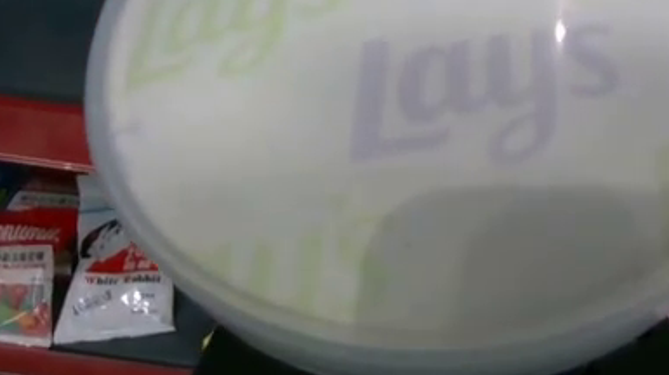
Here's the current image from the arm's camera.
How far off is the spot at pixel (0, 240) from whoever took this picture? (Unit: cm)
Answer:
72.8 centimeters
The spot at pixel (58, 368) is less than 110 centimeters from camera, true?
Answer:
yes
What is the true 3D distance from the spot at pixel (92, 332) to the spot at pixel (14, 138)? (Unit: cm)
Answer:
39.9 centimeters
